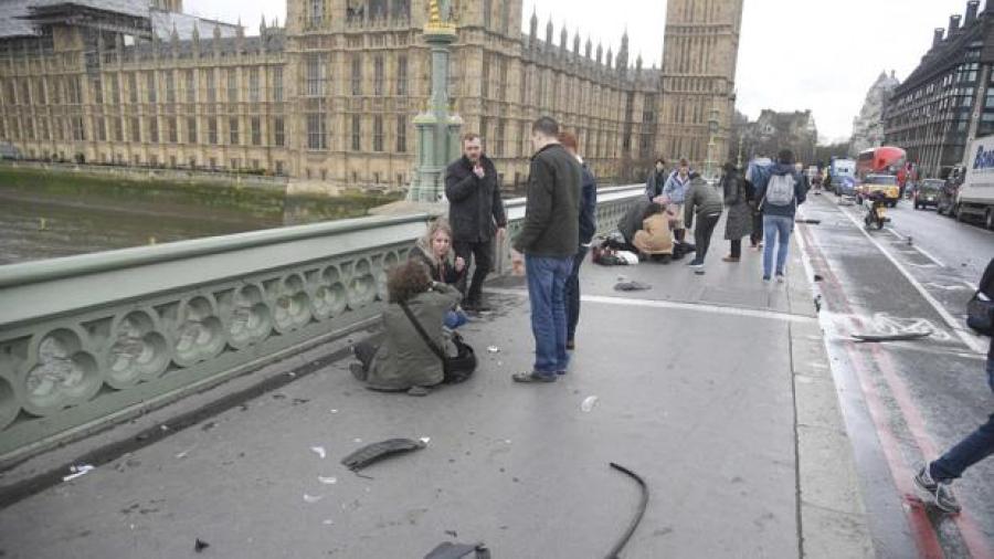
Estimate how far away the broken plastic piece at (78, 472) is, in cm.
348.2
